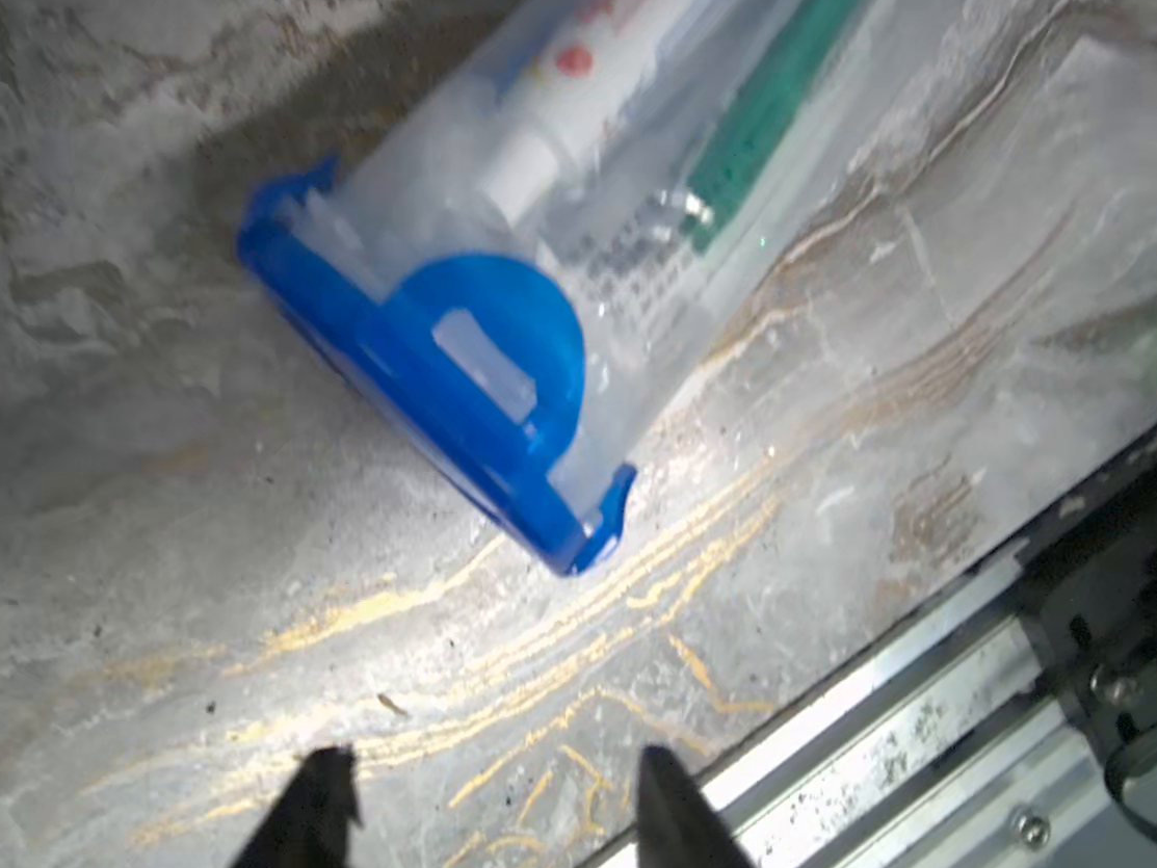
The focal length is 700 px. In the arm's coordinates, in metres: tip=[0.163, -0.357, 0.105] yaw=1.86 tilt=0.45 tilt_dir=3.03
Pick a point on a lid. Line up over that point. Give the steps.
Lid: pixel (462, 354)
Going straight down, the gripper lands at: (427, 575)
Error right in the picture ~ -0.001 m
Error up in the picture ~ 0.056 m
Picture right, in the arm's axes = (cos(yaw), sin(yaw)) = (cos(1.86), sin(1.86)) = (-0.285, 0.958)
Picture up, in the arm's axes = (-sin(yaw), cos(yaw)) = (-0.958, -0.285)
Move = error right * picture right + error up * picture up = -0.001 * (-0.285, 0.958) + 0.056 * (-0.958, -0.285) = (-0.053, -0.017) m
Goal = tip + move = (0.163, -0.357) + (-0.053, -0.017) = (0.110, -0.374) m
Length of the move = sqrt((-0.053)**2 + (-0.017)**2) = 0.056 m
Lined up before moving (within 0.02 m)? 0.056 >= 0.02, so no
